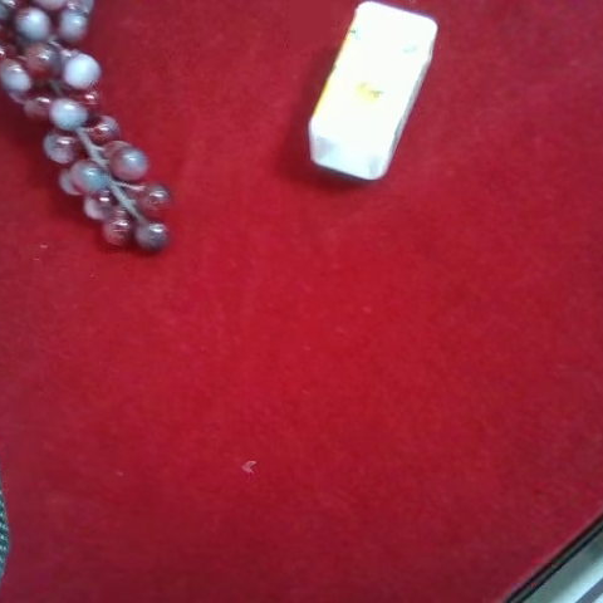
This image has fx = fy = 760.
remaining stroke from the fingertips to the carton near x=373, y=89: 30 centimeters
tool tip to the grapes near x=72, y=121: 33 centimeters
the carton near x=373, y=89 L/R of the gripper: right
